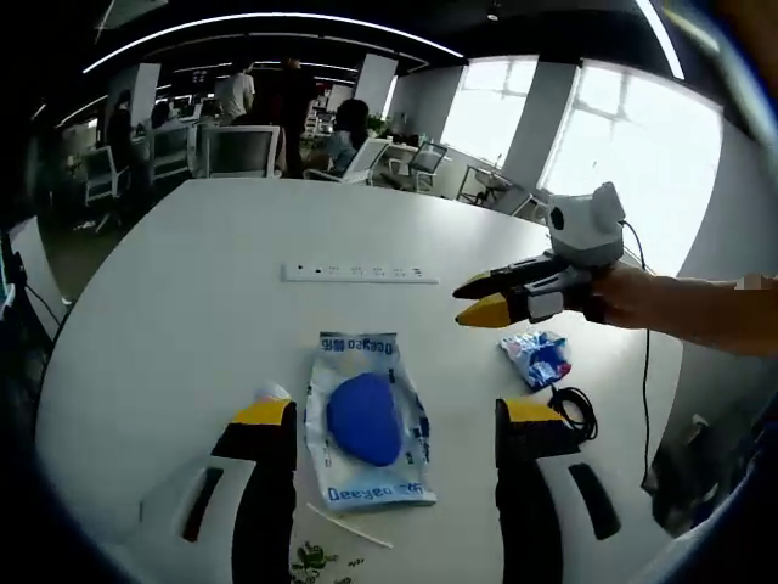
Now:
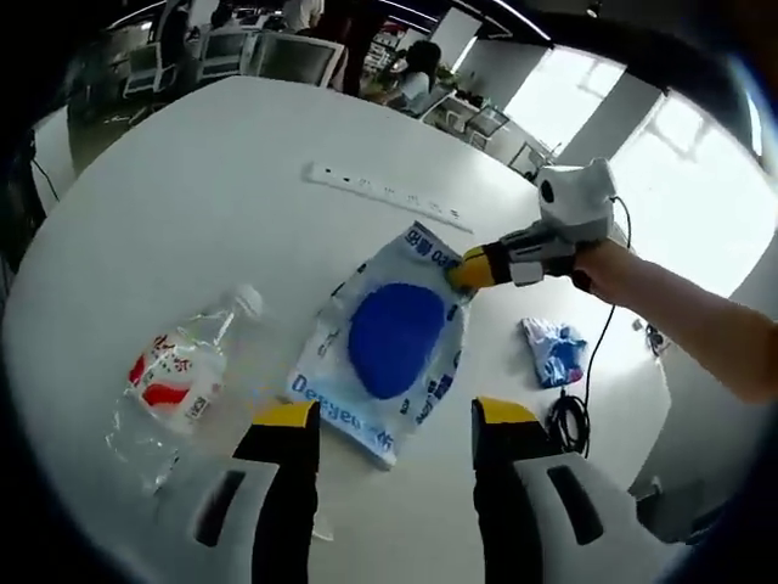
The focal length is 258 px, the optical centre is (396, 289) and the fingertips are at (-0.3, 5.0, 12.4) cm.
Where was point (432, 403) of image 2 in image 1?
[426, 442]
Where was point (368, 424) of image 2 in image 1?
[396, 485]
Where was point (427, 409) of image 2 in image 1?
[426, 449]
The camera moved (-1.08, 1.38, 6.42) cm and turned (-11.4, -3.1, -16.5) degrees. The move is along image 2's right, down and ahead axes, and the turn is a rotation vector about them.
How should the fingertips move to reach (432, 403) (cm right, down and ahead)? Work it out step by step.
Match in image 1: (426, 442)
Lens distortion: too large to triangulate
Depth by eye ≈ 21.1 cm
Right of the camera ≈ 3.2 cm
Down from the camera ≈ 10.0 cm
Offset = (right, down, depth) − fingertips = (3.2, 10.0, 21.1) − (-0.3, 5.0, 12.4) = (3.5, 5.0, 8.7) cm
Between the fingers? no
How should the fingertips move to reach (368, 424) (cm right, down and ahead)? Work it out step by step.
Match in image 1: (396, 485)
Lens distortion: too large to triangulate
Depth by eye ≈ 17.9 cm
Right of the camera ≈ -2.1 cm
Down from the camera ≈ 10.4 cm
Offset = (right, down, depth) − fingertips = (-2.1, 10.4, 17.9) − (-0.3, 5.0, 12.4) = (-1.8, 5.4, 5.5) cm
Between the fingers? no
